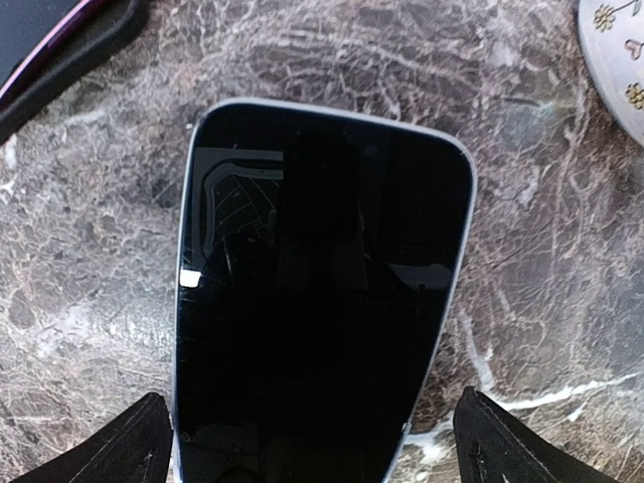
Q1. To line the hand up with the phone case at <115, 25>, how far left or right, and how far up or down?
A1. left by 6.6 cm; up by 11.5 cm

Q2. Along the gripper's pointing direction, how far is the fingertip plane from the phone case at <115, 25>?
A2. 4.6 cm

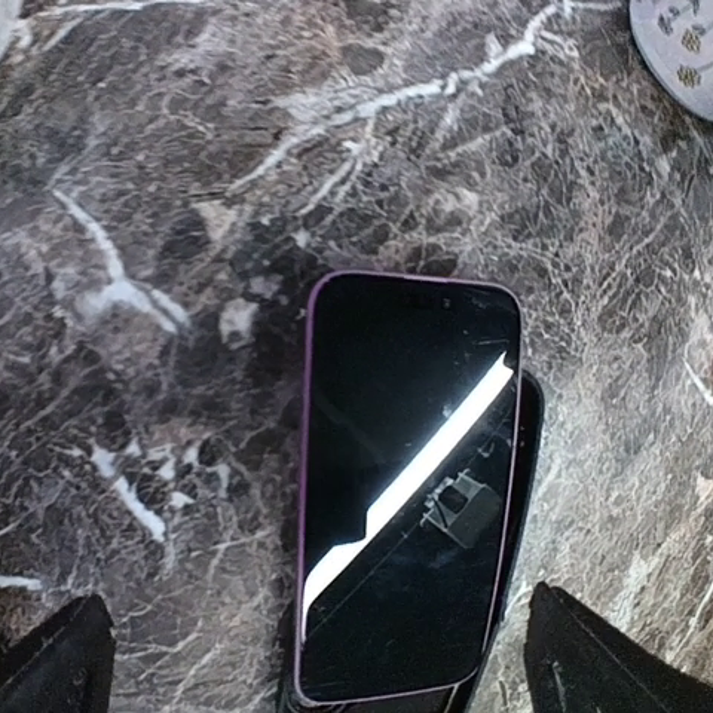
Q3. To line the hand up with the speckled mug at <709, 73>, how far left or right, and how far up or down?
A3. right by 17.6 cm; up by 14.1 cm

Q4. Along the gripper's pointing direction, how far is the fingertip plane from the phone at <412, 385>?
A4. 7.1 cm

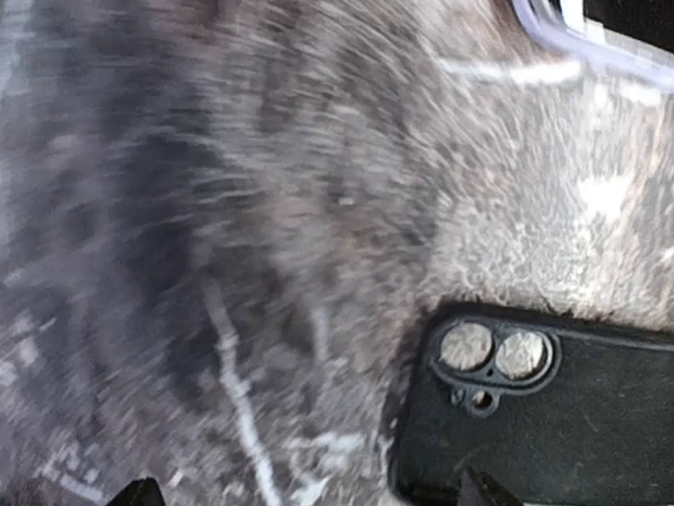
Q5. Along the gripper's pointing direction, how far is the fingertip plane from the phone case at <626, 423>?
A5. 3.3 cm

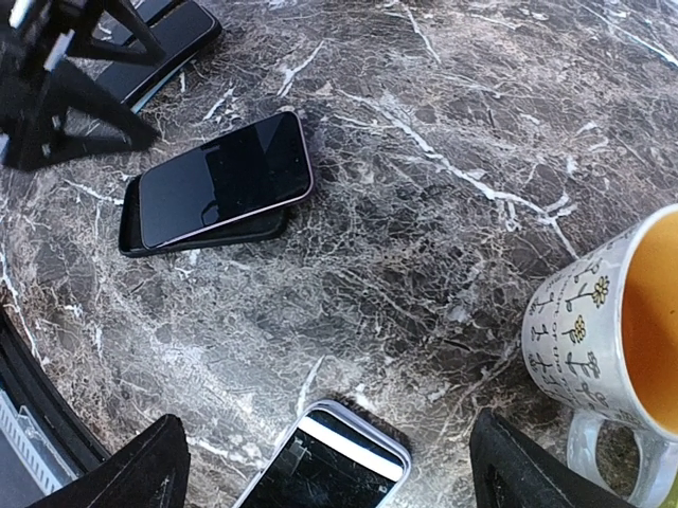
Q6. Along the gripper's pointing direction, how far is the fingertip plane from the speckled mug at <573, 344>?
A6. 3.1 cm

